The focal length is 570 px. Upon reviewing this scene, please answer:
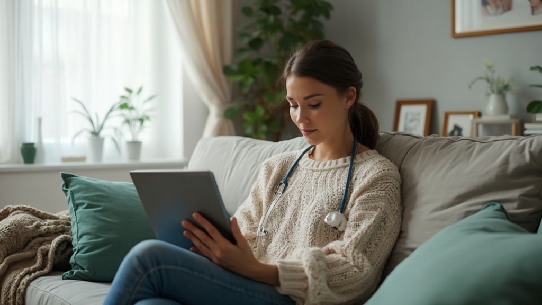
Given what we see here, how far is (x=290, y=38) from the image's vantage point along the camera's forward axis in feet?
12.4

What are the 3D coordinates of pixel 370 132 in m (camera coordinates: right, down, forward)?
(0.32, -0.06, 1.79)

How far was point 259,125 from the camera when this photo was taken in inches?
156

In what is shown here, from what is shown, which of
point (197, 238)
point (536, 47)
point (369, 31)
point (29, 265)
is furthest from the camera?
point (369, 31)

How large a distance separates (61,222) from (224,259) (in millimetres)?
963

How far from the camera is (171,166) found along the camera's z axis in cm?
375

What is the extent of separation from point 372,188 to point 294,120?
334mm

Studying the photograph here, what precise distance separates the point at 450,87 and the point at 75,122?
7.82 feet

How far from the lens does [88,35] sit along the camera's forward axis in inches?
141

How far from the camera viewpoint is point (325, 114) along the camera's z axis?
1668mm

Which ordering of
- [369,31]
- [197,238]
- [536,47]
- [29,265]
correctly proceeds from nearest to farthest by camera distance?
1. [197,238]
2. [29,265]
3. [536,47]
4. [369,31]

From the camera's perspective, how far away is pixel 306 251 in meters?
1.40

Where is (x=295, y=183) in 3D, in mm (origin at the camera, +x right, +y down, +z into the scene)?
(76, 95, 1745)

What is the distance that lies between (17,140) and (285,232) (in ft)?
7.68

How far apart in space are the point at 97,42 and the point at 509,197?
2927mm

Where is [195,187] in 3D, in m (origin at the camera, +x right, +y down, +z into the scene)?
(-0.17, 0.08, 1.31)

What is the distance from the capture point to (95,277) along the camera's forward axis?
185 centimetres

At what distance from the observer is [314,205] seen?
1616 mm

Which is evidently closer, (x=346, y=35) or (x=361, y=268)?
(x=361, y=268)

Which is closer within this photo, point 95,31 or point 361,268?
point 361,268

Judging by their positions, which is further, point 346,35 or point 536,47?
point 346,35

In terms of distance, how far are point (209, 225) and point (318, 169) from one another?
0.49 m

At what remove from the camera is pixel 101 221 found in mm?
1923
